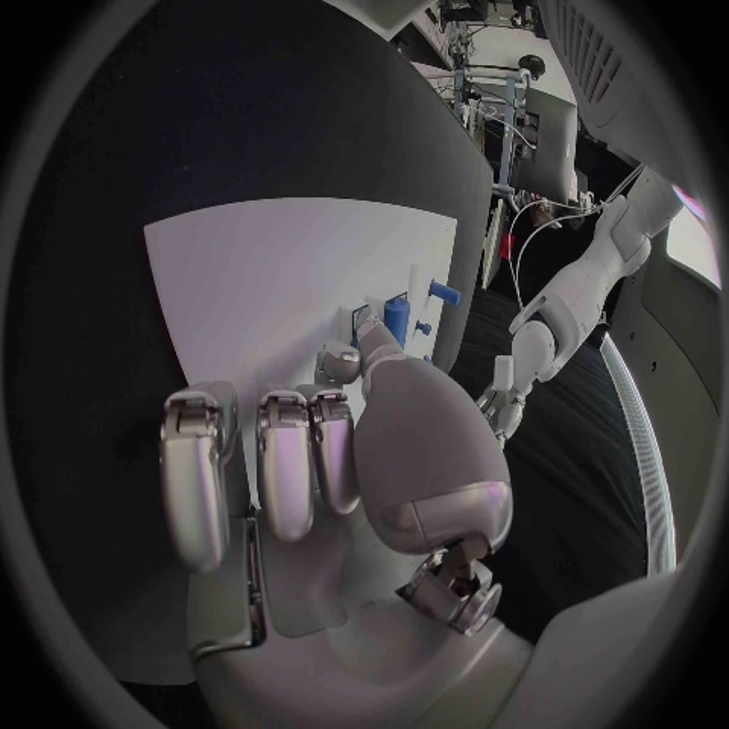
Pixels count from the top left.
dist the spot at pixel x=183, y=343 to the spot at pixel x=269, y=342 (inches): 2.0
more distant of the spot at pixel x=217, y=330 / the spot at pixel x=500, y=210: spot at pixel x=500, y=210
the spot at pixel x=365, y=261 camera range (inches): 6.4
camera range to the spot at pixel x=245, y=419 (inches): 4.7
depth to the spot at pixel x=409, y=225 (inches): 7.6
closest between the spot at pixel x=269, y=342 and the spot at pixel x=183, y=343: spot at pixel x=183, y=343
